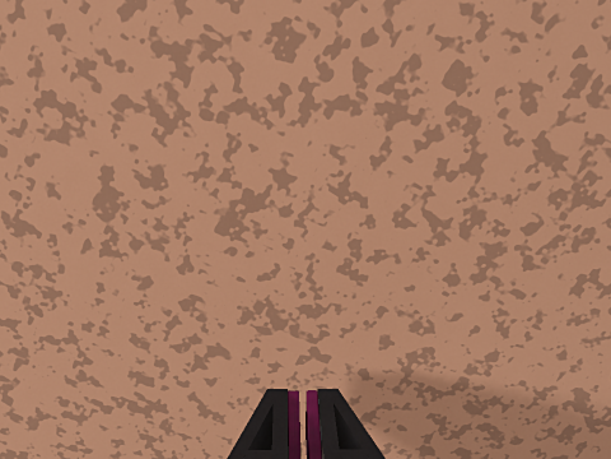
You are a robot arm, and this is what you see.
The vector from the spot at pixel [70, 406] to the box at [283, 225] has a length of 5 cm.
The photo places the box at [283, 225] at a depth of 9 cm.
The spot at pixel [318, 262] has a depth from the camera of 9 cm.
